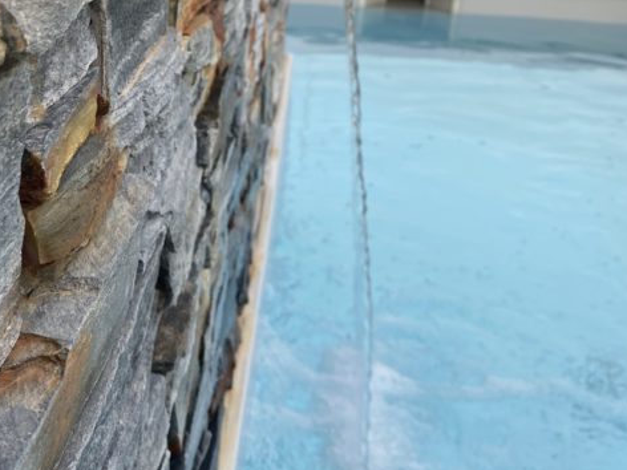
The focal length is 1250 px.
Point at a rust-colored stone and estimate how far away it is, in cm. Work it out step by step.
Position in the image: (75, 203)
Opposite edges: (32, 264), (113, 145)
Span in pixels = √((113 - 32)² + (264 - 145)²) = 144 px
Actual span ≈ 8.1 cm
Distance from the camera = focal length · actual span / span in pixels = 1250 · 8.1 / 144 = 70.3 cm
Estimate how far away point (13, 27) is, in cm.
57.9
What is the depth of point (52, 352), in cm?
65.2
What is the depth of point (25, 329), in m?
0.65
